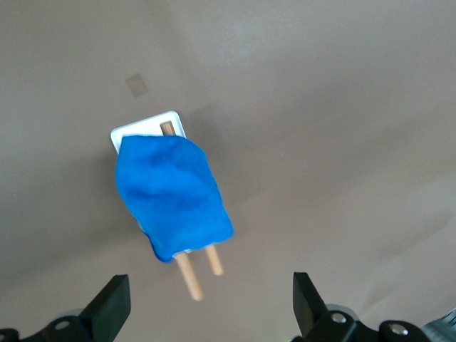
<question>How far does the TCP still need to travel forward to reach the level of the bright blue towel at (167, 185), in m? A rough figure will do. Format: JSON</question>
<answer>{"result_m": 0.15}</answer>
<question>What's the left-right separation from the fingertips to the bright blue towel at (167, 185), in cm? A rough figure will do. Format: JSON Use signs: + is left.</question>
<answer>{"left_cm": 6}</answer>
